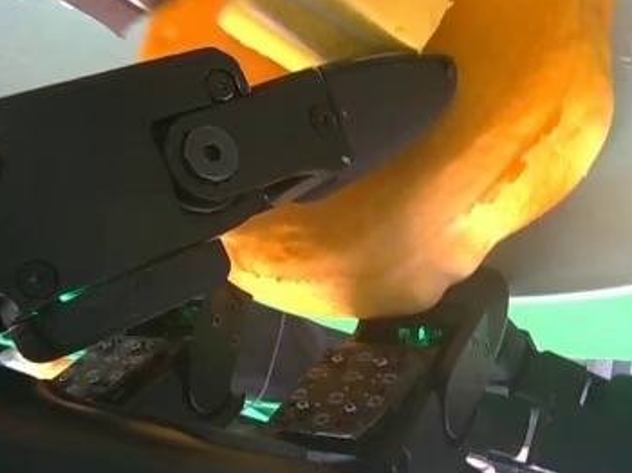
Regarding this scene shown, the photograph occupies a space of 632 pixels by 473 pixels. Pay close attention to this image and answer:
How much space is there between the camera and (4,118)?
7.1cm

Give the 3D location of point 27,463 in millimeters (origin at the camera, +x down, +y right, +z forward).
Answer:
(17, -22, 53)

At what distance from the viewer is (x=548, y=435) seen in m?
0.230

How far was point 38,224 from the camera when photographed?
73mm

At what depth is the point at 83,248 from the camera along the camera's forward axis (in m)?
0.076

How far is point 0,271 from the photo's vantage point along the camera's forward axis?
0.232 feet

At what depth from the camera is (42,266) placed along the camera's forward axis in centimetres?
7.3

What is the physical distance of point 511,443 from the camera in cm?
23.3

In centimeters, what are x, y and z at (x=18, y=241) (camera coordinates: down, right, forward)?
(0.1, -2.9, 7.2)

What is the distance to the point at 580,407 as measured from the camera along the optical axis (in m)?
0.236

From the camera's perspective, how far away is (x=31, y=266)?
7.2 centimetres
